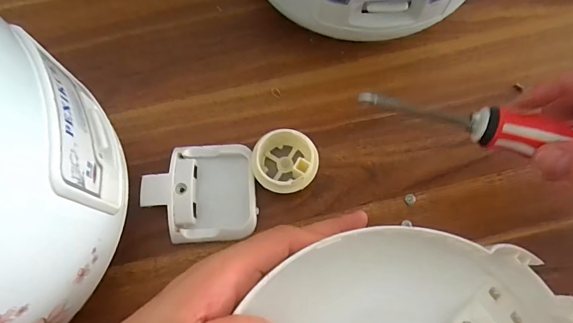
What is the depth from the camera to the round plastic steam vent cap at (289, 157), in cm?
27.8
